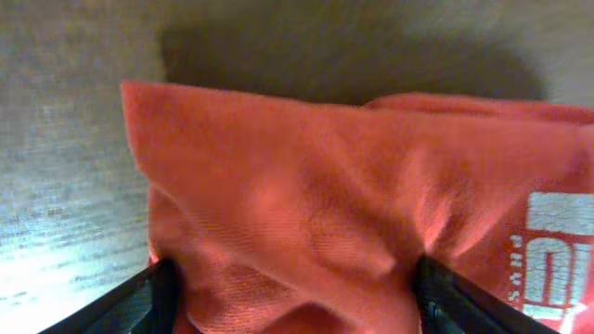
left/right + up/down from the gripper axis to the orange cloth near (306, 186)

0.3 cm to the right; 2.8 cm up.

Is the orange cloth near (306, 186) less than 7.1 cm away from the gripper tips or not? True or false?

True.

